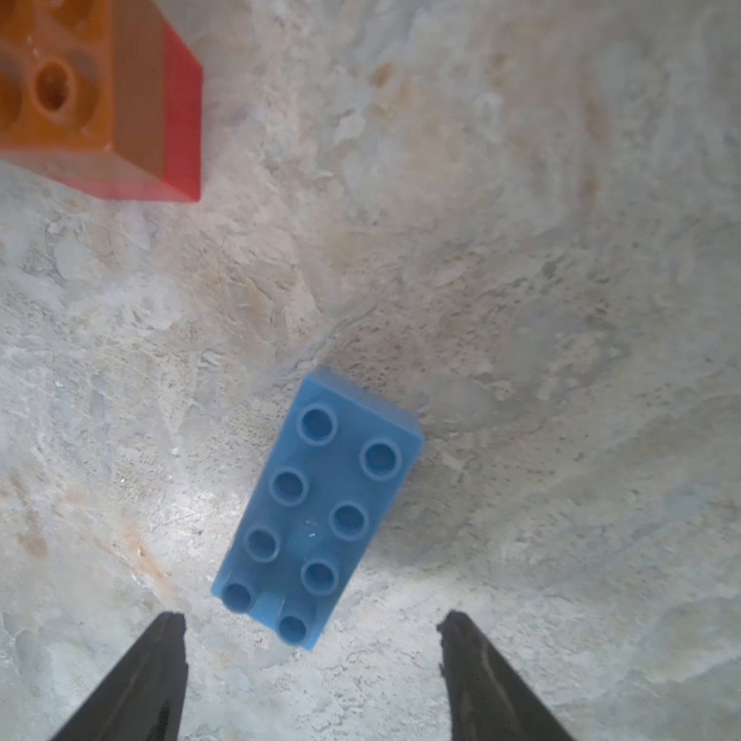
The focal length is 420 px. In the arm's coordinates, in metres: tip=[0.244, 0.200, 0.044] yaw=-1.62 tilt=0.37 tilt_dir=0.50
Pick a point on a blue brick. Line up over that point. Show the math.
Blue brick: pixel (349, 441)
Going straight down, the gripper lands at: (319, 598)
Error right in the image ≈ 0.006 m
Error up in the image ≈ 0.038 m
Image right, in the arm's axes = (cos(yaw), sin(yaw)) = (cos(-1.62), sin(-1.62)) = (-0.049, -0.999)
Image up, in the arm's axes = (-sin(yaw), cos(yaw)) = (0.999, -0.049)
Move = error right * image right + error up * image up = 0.006 * (-0.049, -0.999) + 0.038 * (0.999, -0.049) = (0.038, -0.008) m
Goal = tip + move = (0.244, 0.200) + (0.038, -0.008) = (0.282, 0.192) m
Length of the move = sqrt(0.038^2 + (-0.008)^2) = 0.039 m
Already lined up (within 0.02 m)? 0.039 >= 0.02, so no
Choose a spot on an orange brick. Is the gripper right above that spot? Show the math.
Orange brick: pixel (78, 83)
Going straight down, the gripper lands at: (319, 598)
Error right in the image ≈ -0.041 m
Error up in the image ≈ 0.103 m
Image right, in the arm's axes = (cos(yaw), sin(yaw)) = (cos(-1.62), sin(-1.62)) = (-0.049, -0.999)
Image up, in the arm's axes = (-sin(yaw), cos(yaw)) = (0.999, -0.049)
Move = error right * image right + error up * image up = -0.041 * (-0.049, -0.999) + 0.103 * (0.999, -0.049) = (0.105, 0.036) m
Goal = tip + move = (0.244, 0.200) + (0.105, 0.036) = (0.349, 0.236) m
Length of the move = sqrt(0.105^2 + 0.036^2) = 0.111 m
Lined up (within 0.02 m)? 0.111 >= 0.02, so no
